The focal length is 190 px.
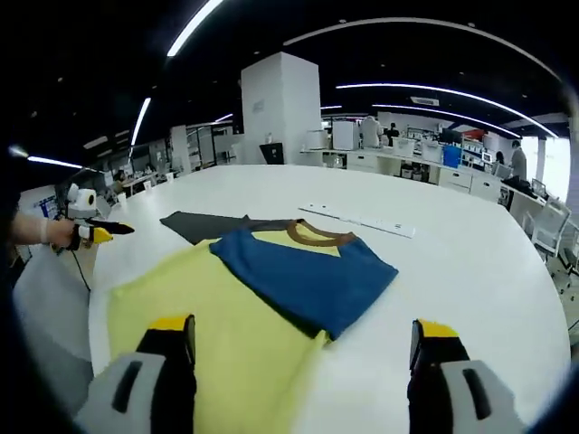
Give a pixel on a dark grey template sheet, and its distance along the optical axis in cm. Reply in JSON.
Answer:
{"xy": [194, 222], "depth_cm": 46.3}

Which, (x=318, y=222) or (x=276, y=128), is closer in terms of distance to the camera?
(x=318, y=222)

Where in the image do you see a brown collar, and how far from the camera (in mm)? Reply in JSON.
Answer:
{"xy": [312, 235], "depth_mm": 366}

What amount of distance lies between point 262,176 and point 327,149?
1788 millimetres

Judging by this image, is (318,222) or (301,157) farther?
(301,157)

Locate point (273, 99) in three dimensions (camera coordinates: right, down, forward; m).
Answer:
(-0.402, -1.976, 2.405)

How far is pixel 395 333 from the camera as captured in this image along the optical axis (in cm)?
16.9

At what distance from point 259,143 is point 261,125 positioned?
1.034 ft

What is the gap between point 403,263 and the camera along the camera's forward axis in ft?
0.909

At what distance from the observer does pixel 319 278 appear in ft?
0.836

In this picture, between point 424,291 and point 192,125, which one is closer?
point 424,291

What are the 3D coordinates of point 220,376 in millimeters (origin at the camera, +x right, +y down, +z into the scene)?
(-76, 141, 129)

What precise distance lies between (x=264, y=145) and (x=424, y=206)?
2486mm

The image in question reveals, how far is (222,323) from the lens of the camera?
19.0 centimetres

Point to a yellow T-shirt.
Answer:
[194, 316]

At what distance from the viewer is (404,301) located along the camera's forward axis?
0.207m

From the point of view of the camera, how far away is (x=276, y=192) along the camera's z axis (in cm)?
66.6

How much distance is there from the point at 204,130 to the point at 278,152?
158.48 inches

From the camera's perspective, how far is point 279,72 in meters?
2.131

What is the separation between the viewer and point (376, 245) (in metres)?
0.331

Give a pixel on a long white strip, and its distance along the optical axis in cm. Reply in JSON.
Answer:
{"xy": [357, 220], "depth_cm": 42.6}
